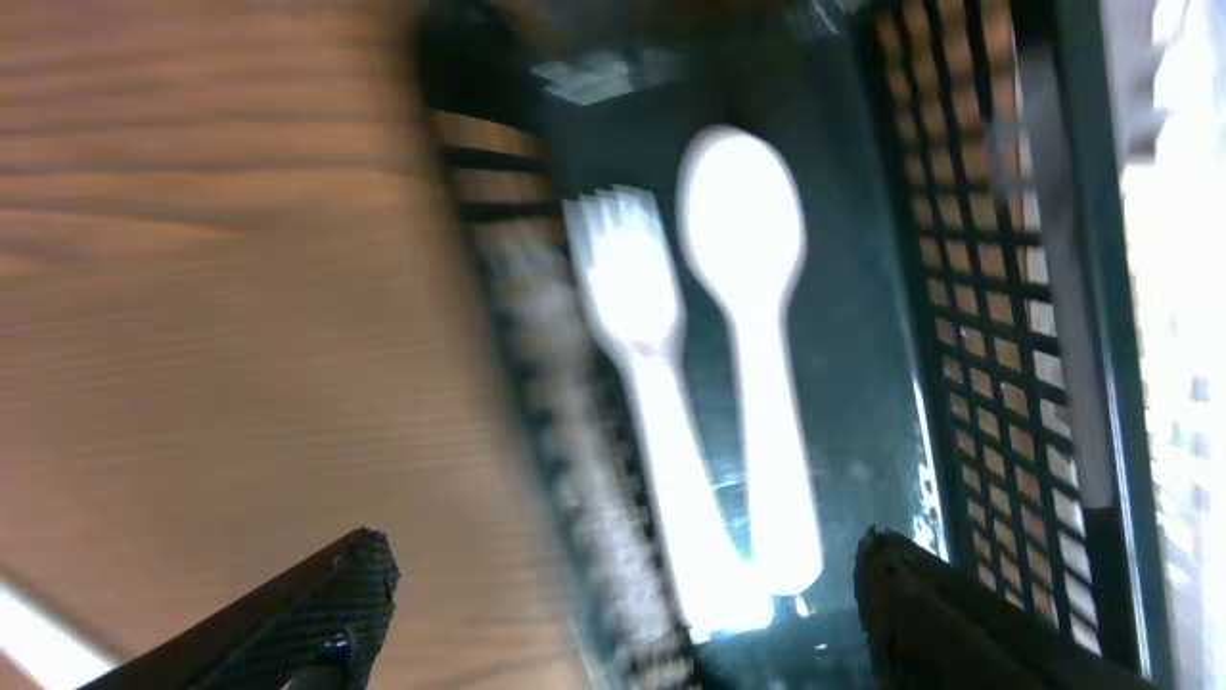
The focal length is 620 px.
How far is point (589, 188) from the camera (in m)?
0.207
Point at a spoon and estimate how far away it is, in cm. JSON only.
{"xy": [738, 207], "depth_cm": 20.3}
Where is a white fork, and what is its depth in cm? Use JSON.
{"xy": [619, 248], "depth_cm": 21.0}
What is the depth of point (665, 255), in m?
0.210
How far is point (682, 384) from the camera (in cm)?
22.0
